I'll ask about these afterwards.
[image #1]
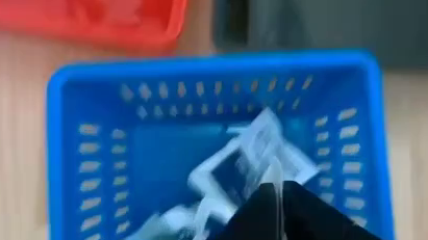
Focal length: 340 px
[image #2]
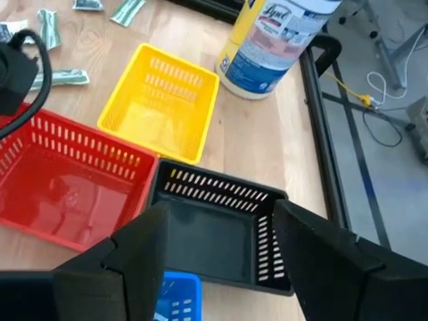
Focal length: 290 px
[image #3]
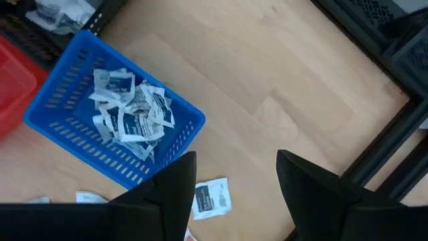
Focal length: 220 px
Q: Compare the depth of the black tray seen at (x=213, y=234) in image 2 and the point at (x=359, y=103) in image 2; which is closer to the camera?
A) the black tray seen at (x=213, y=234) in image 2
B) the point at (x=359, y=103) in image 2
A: A) the black tray seen at (x=213, y=234) in image 2
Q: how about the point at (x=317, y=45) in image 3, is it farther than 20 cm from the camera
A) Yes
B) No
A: A) Yes
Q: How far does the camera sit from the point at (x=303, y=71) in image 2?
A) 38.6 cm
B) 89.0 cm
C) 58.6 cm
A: C) 58.6 cm
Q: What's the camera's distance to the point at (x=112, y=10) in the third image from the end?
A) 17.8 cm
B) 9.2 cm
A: A) 17.8 cm
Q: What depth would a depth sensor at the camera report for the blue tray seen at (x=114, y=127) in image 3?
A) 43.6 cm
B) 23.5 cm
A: B) 23.5 cm
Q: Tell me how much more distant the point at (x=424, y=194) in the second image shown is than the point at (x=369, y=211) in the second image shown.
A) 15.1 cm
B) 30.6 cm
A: B) 30.6 cm
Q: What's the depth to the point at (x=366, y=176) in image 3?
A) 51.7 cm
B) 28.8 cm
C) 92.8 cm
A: B) 28.8 cm
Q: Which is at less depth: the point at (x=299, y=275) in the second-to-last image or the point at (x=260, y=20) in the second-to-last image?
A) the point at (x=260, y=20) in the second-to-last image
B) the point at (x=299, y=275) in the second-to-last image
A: B) the point at (x=299, y=275) in the second-to-last image
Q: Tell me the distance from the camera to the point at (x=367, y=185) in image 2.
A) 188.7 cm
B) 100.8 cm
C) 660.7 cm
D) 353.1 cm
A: A) 188.7 cm
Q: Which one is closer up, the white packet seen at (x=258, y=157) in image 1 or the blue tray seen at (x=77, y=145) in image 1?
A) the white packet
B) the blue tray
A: B) the blue tray
